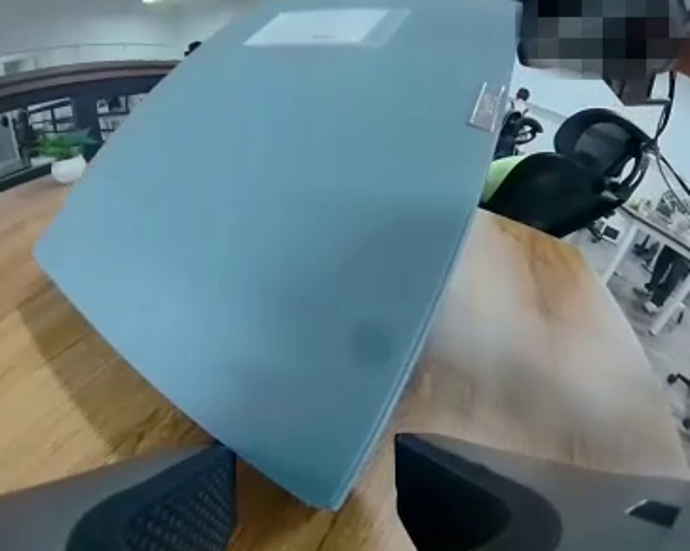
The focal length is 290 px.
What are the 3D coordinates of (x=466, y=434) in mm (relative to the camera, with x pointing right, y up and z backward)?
(70, -87, -142)

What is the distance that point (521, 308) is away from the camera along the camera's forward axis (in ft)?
0.856

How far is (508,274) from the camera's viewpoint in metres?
0.318

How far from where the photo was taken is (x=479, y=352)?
199 mm

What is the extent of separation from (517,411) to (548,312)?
6.00 inches

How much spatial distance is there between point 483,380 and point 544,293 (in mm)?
187

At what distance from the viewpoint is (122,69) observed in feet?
1.753

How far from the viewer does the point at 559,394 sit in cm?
17.7

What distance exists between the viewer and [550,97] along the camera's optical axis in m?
3.548

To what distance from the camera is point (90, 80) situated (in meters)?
0.468

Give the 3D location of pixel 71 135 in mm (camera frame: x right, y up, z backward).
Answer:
(-458, 255, -344)

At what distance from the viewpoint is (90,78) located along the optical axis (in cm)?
46.5

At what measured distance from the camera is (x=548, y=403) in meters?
0.168

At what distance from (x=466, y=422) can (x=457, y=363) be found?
45 millimetres

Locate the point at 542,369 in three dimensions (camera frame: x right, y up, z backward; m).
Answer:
(0.154, -0.069, -0.195)
